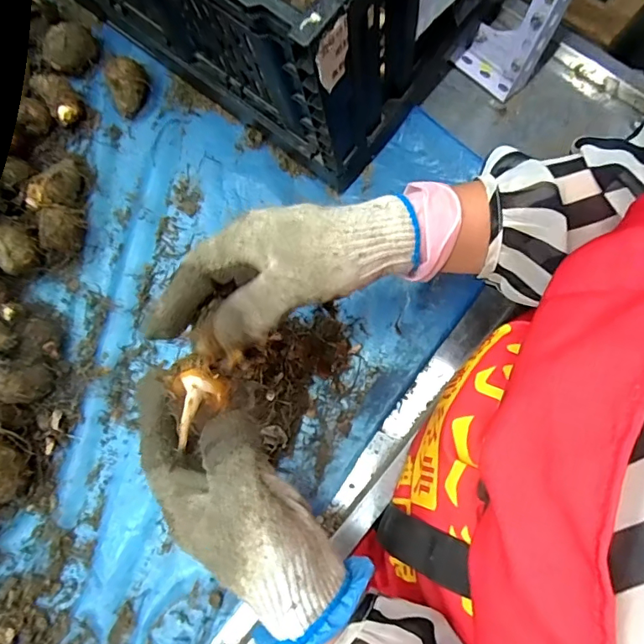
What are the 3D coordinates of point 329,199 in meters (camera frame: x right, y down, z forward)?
(0.008, -0.124, 0.489)

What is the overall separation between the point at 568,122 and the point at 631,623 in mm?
475

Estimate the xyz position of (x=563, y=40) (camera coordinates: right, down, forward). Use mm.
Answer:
(253, -295, 506)

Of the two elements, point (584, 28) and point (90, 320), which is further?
point (584, 28)

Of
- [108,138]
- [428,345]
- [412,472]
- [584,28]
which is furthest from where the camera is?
[584,28]

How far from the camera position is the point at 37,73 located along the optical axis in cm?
50.9

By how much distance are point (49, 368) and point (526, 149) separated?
509mm

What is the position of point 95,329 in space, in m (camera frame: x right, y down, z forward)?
(-0.219, 0.008, 0.466)

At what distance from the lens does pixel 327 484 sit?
426mm

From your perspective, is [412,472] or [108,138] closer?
[412,472]

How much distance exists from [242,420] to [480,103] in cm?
42.8

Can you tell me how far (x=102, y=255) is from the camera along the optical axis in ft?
1.587

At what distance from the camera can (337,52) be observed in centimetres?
30.1

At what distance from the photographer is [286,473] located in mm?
424

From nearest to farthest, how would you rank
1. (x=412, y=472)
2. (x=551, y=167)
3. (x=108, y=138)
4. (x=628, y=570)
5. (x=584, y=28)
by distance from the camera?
1. (x=628, y=570)
2. (x=551, y=167)
3. (x=412, y=472)
4. (x=108, y=138)
5. (x=584, y=28)

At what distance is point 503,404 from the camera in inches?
9.12

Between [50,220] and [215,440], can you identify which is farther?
[50,220]

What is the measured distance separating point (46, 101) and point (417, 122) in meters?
0.384

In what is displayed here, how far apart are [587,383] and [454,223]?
138 mm

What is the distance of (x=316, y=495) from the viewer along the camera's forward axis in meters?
0.424

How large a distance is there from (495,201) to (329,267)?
118mm

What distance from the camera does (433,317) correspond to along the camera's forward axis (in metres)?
0.459

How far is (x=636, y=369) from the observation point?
0.176 m
